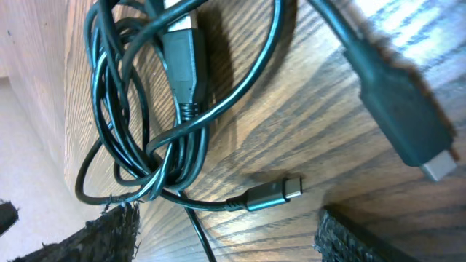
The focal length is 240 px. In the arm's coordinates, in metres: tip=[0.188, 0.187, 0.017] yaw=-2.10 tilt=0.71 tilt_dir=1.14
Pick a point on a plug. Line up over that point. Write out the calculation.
Plug: pixel (402, 109)
Spot straight below the gripper: (260, 188)
Gap right in the image ~ 0.041 m
Gap up in the image ~ 0.051 m
Image right, in the arm's axes = (cos(yaw), sin(yaw)) = (cos(-2.10), sin(-2.10)) = (-0.505, -0.863)
Image up, in the arm's axes = (-sin(yaw), cos(yaw)) = (0.863, -0.505)
Move = gap right * image right + gap up * image up = 0.041 * (-0.505, -0.863) + 0.051 * (0.863, -0.505) = (0.023, -0.061) m
Goal = tip + move = (0.188, 0.187) + (0.023, -0.061) = (0.211, 0.126) m
Length of the move = sqrt(0.023**2 + (-0.061)**2) = 0.065 m
Lined up to begin with (within 0.02 m)? 0.065 >= 0.02, so no
